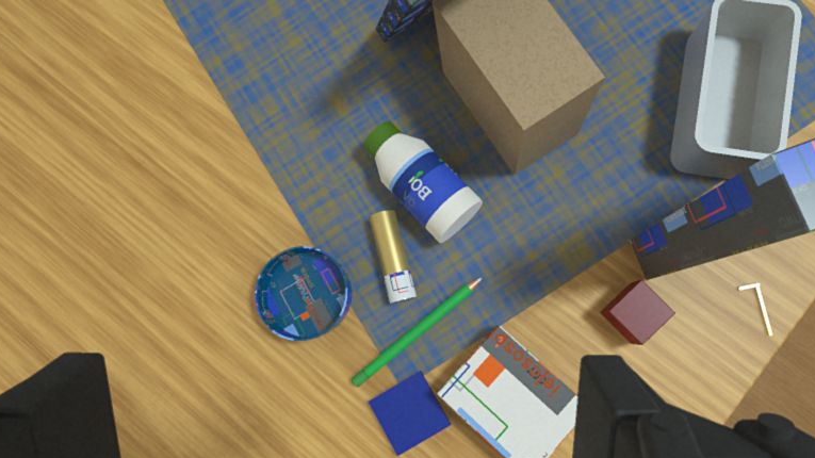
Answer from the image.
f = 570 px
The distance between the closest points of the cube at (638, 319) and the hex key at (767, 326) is 5.9 centimetres.
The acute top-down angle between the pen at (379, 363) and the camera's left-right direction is 39°.
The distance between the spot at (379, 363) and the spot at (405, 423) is 4.9 centimetres.
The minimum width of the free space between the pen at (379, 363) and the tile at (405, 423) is 1.3 centimetres.
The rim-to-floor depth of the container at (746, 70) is 4.8 centimetres.
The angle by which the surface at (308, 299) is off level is 0°.
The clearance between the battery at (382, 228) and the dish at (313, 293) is 2.7 centimetres.
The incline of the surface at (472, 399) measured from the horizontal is 0°.
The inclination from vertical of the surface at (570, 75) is 90°.
